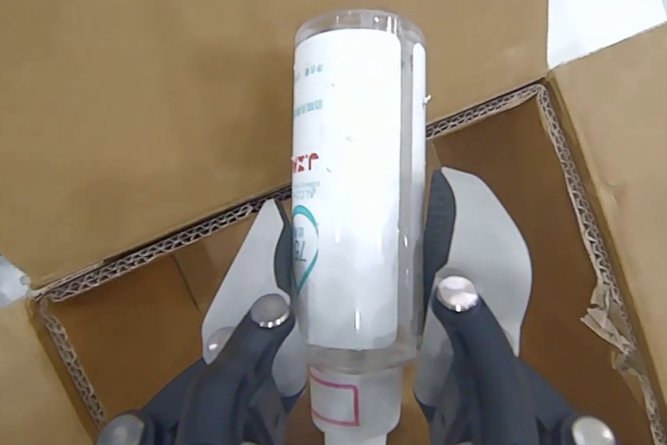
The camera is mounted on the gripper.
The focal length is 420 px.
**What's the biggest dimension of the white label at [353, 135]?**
My estimate is 0.078 metres.

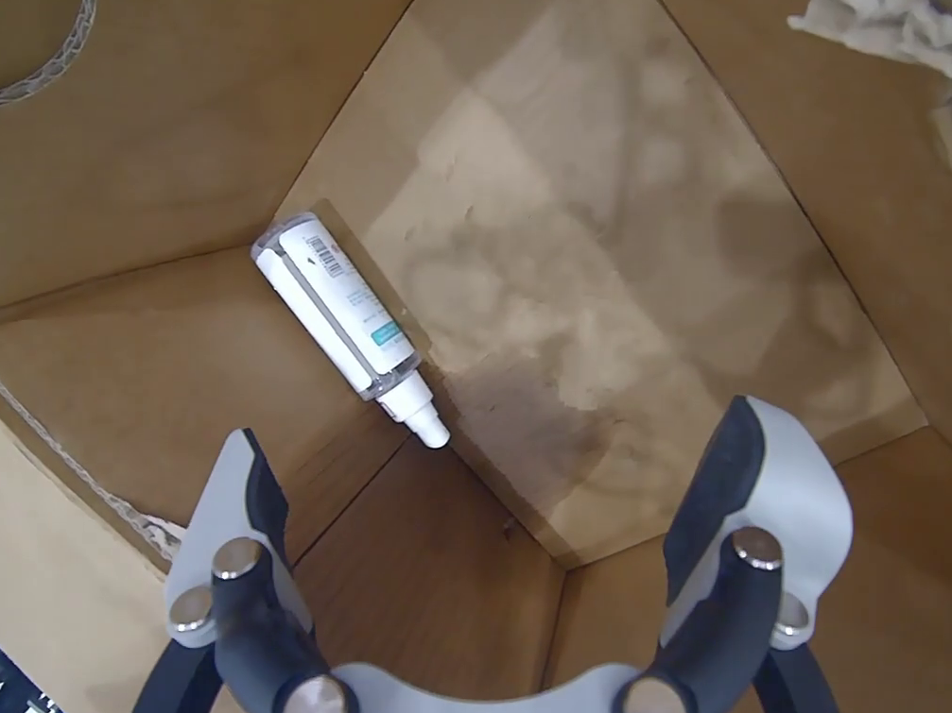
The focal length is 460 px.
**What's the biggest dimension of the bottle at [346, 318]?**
My estimate is 0.143 metres.

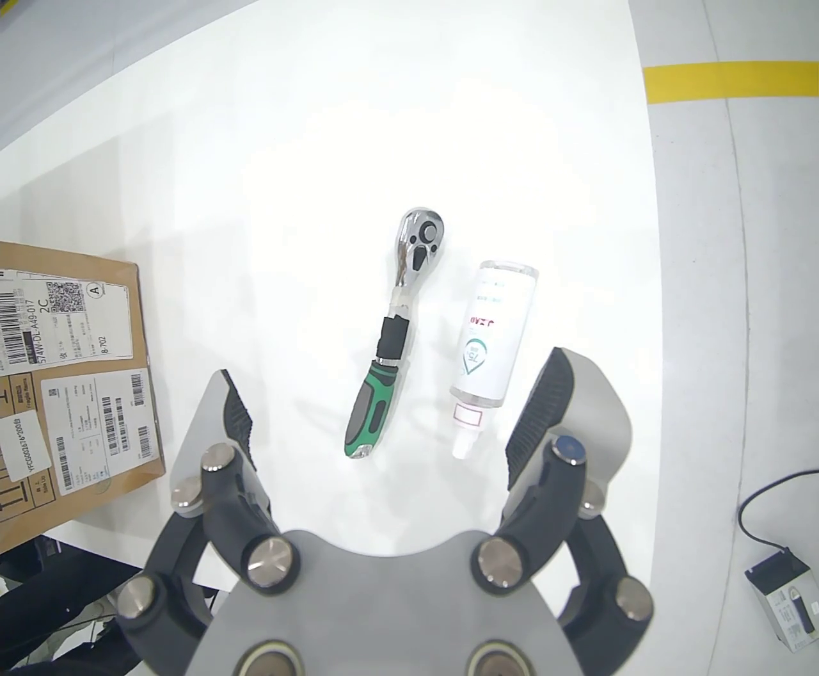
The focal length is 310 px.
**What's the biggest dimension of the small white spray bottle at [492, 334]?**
My estimate is 0.147 metres.

